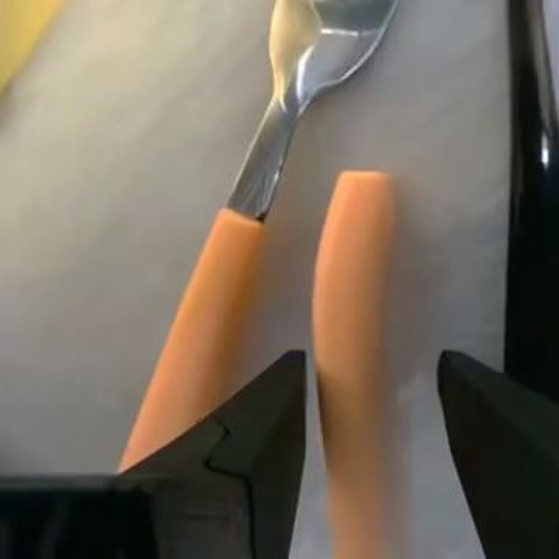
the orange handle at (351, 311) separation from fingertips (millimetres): 17
